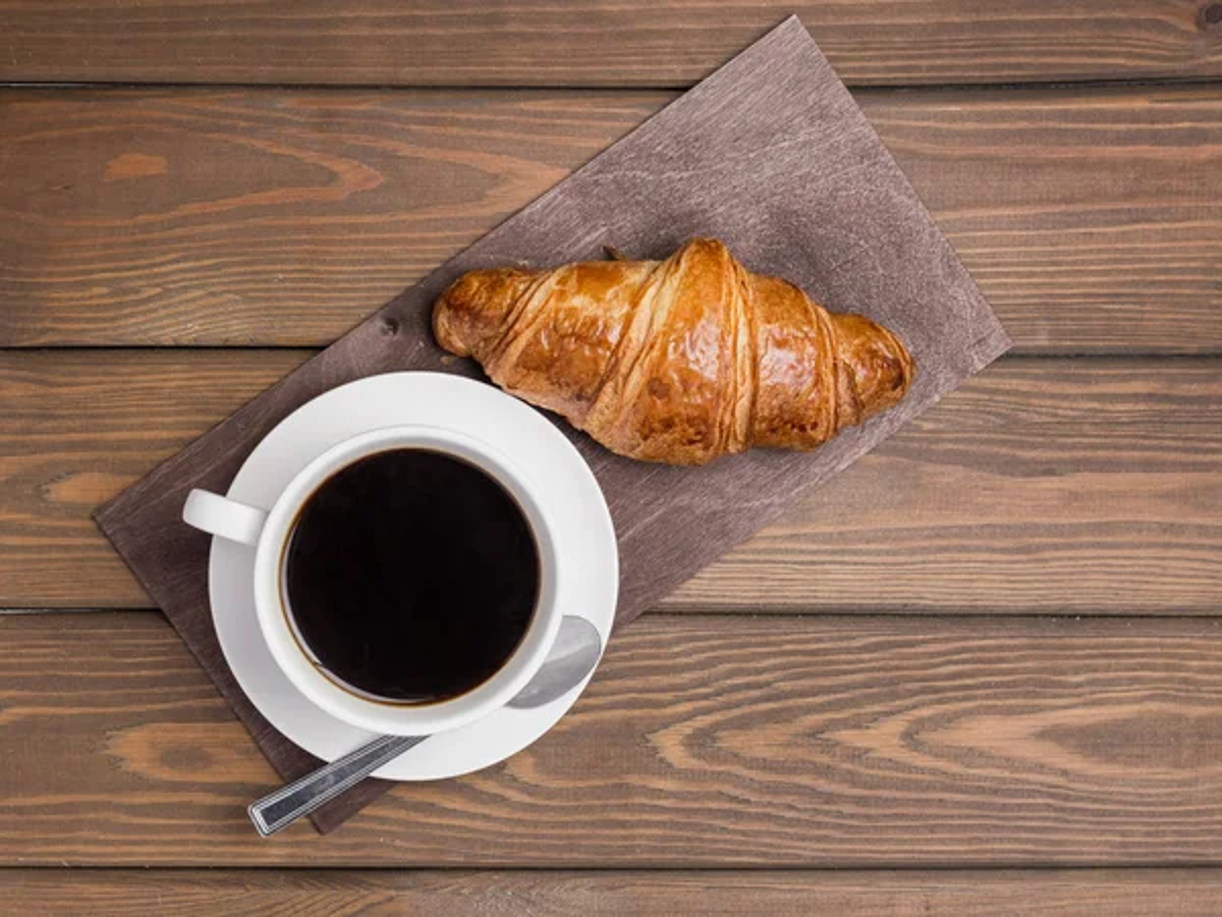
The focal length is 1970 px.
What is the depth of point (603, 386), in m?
0.672
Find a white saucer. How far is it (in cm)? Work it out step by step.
Location: (375, 414)
Edges: (273, 724), (534, 410)
Apparent size = sqrt((534 - 273)^2 + (724 - 410)^2) = 408 px
Actual size: about 14.0 cm
Depth = focal length * actual size / apparent size = 1970 * 14.0 / 408 = 67.6 cm
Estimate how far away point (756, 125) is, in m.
0.710
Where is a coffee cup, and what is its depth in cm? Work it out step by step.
Location: (314, 512)
Edges: (188, 504), (554, 634)
Apparent size = sqrt((554 - 188)^2 + (634 - 504)^2) = 388 px
Actual size: about 12.7 cm
Depth = focal length * actual size / apparent size = 1970 * 12.7 / 388 = 64.5 cm
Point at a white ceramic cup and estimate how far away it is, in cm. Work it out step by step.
Location: (278, 614)
Edges: (192, 492), (546, 655)
Apparent size = sqrt((546 - 192)^2 + (655 - 492)^2) = 390 px
Actual size: about 12.7 cm
Depth = focal length * actual size / apparent size = 1970 * 12.7 / 390 = 64.2 cm
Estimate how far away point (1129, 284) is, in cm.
72.4
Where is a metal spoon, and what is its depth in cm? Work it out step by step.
Location: (385, 750)
Edges: (251, 820), (601, 640)
Apparent size = sqrt((601 - 251)^2 + (820 - 640)^2) = 394 px
Actual size: about 13.6 cm
Depth = focal length * actual size / apparent size = 1970 * 13.6 / 394 = 68.0 cm
